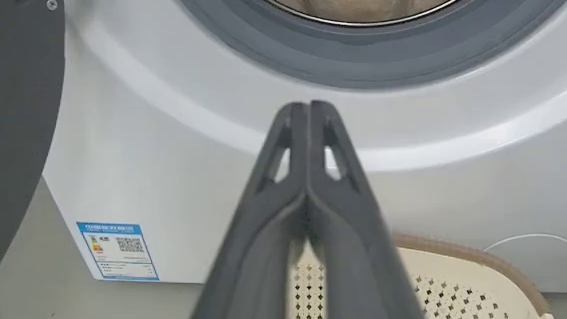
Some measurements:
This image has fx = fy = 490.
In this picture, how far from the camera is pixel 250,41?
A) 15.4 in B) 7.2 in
A
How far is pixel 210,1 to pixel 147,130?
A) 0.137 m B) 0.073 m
A
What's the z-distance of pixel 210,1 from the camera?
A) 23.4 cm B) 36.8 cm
B
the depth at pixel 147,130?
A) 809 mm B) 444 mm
B
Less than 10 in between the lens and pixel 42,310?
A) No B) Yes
A
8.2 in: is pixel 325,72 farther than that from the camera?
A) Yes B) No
A
